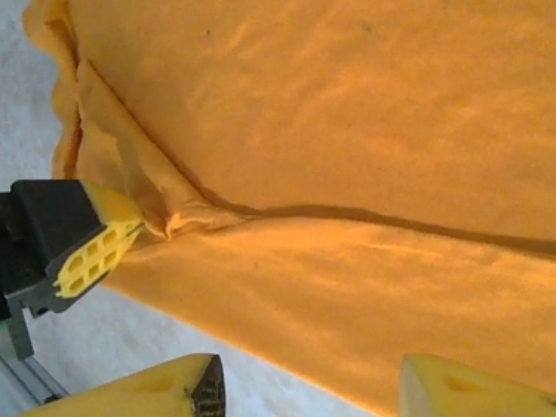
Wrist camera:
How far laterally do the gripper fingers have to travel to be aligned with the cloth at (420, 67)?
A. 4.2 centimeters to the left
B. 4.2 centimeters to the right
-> B
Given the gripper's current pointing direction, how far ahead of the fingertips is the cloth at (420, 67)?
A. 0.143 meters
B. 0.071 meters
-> A
